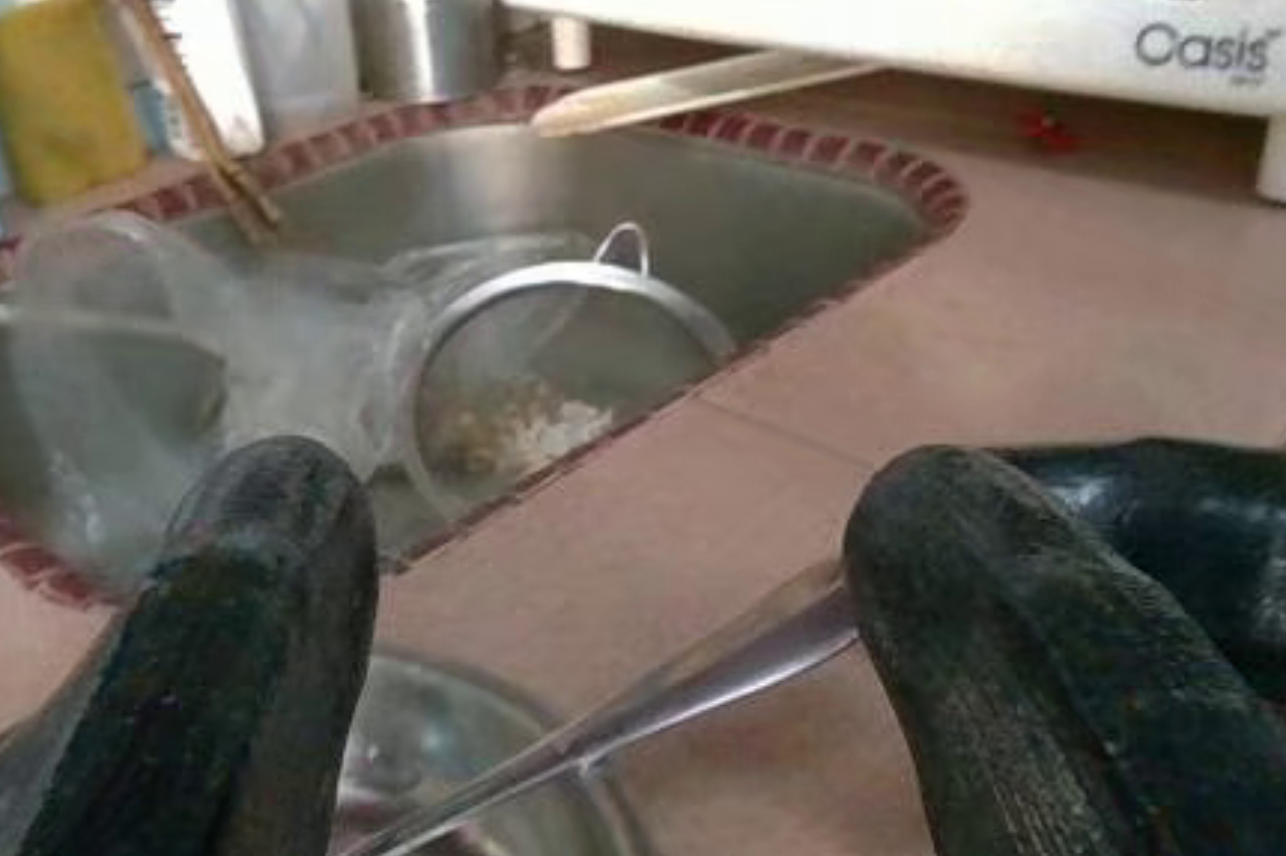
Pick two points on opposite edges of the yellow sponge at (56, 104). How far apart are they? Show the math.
Actual size ≈ 8.8 cm
Edge pixels: (26, 7), (82, 189)
Size in pixels = √((82 - 26)² + (189 - 7)²) = 190 px
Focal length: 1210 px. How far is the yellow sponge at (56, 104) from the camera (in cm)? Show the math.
Depth = focal length · actual size / size in pixels = 1210 · 8.8 / 190 = 56.0 cm
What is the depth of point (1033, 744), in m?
0.07
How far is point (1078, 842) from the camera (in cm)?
6.6
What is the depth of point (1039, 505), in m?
0.09
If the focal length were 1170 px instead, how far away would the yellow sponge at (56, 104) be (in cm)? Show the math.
Depth = focal length · actual size / size in pixels = 1170 · 8.8 / 190 = 54.2 cm
